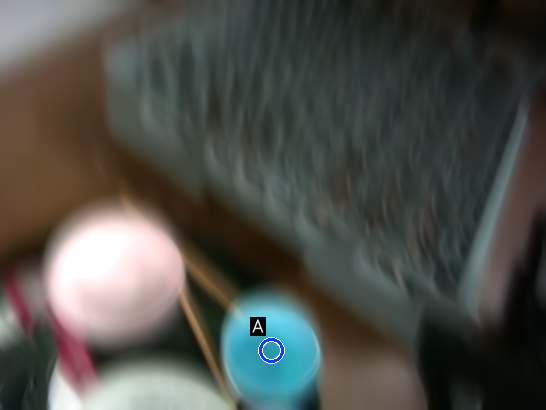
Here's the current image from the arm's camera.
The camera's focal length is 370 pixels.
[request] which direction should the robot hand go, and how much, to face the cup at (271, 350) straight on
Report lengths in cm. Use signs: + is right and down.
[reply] [2.8, 18.6]
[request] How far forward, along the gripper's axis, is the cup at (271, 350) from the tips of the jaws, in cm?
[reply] 16.6
